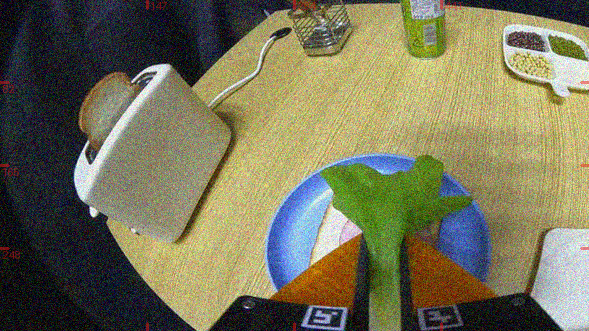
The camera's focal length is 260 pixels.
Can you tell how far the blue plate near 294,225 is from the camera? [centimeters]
~27.3 cm
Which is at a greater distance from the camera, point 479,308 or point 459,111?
Point 459,111
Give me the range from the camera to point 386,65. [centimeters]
~36.0 cm
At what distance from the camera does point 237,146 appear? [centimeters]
~41.1 cm
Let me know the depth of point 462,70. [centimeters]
~28.8 cm
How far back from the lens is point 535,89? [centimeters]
~21.7 cm
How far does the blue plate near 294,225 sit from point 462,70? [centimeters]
~31.8 cm
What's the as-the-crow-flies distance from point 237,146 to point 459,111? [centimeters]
~32.3 cm
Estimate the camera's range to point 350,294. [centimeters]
~9.3 cm
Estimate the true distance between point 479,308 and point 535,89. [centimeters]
~33.2 cm
